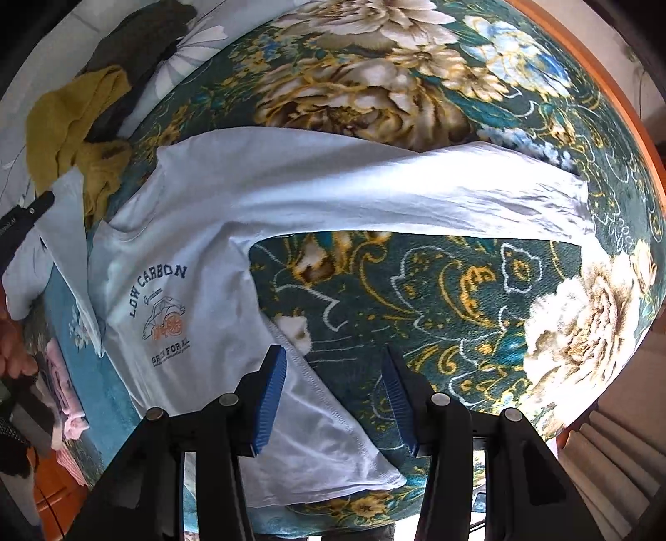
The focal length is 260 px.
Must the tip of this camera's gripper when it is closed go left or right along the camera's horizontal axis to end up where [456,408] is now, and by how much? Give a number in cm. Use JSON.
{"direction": "right", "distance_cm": 3.8}

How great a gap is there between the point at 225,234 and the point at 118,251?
7.53 inches

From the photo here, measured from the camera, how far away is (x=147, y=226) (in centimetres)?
23.7

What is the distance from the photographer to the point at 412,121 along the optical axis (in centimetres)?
19.5

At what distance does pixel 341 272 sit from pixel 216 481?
185 millimetres

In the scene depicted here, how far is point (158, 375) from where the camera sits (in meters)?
0.247

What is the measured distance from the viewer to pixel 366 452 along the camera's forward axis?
0.706 feet

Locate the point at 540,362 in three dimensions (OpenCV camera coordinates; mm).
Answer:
(208, 77, 180)

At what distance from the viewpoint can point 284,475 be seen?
225 mm

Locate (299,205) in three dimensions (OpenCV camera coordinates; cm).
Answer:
(-2.8, -6.9, 21.5)

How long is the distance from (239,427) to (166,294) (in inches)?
9.25

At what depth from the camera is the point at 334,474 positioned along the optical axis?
8.60 inches

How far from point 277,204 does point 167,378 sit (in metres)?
0.238

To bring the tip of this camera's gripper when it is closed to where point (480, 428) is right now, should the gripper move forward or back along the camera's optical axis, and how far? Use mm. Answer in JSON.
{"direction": "back", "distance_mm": 68}

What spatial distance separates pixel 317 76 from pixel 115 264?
34.5 cm

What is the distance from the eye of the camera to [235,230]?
217 mm

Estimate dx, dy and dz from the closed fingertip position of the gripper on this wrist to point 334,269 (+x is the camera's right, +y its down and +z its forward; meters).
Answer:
(0.001, -0.049, 0.086)

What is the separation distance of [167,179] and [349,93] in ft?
0.719

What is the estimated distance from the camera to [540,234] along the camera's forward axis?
177 millimetres

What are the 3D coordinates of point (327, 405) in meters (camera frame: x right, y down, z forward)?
(-0.003, 0.113, 0.218)

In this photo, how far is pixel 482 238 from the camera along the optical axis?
193 millimetres

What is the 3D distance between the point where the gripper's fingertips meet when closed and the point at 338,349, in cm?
9.0
